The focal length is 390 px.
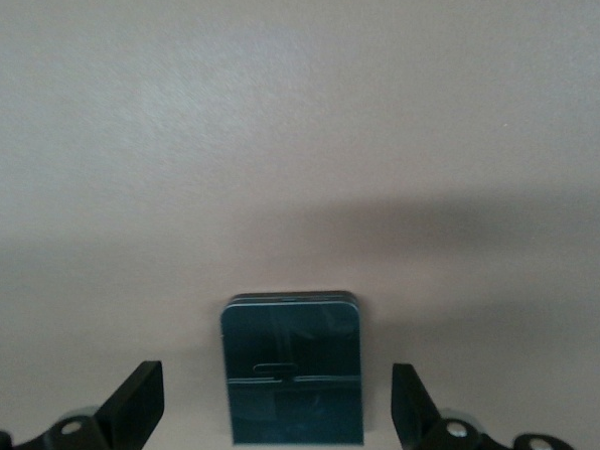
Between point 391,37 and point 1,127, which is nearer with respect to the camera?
point 391,37

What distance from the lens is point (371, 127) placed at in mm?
191

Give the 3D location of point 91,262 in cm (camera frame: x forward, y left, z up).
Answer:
(21.3, 11.4, -2.0)

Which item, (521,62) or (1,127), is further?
(1,127)

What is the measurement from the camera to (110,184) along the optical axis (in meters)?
0.205

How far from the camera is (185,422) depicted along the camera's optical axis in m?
0.223

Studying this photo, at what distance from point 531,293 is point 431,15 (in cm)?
14.6

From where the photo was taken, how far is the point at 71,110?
0.201 metres

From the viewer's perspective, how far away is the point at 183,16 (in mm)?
190

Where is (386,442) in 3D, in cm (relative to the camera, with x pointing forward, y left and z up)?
(21.6, -4.9, -12.3)

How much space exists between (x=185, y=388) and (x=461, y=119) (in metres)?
0.205

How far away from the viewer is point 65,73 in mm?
199

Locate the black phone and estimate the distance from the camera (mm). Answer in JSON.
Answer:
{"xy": [291, 370], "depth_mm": 199}

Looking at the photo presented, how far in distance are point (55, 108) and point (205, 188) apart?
87 millimetres

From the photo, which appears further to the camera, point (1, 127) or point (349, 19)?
point (1, 127)

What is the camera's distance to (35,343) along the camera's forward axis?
22.2 centimetres

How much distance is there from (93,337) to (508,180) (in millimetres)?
238

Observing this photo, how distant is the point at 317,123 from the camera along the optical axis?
193 millimetres
